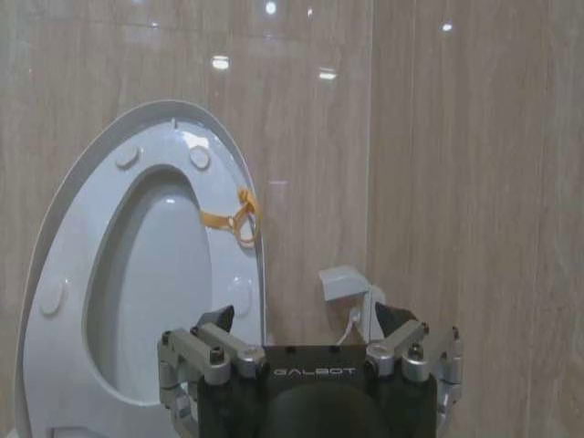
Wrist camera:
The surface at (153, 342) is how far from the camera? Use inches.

20.8 in.

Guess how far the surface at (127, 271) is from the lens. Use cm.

53.9 cm.

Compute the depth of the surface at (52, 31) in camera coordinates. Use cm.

76.7 cm.

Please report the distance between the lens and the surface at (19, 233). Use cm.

74.1 cm.

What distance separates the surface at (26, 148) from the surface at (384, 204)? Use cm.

92.5 cm.

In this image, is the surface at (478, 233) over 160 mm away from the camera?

Yes.

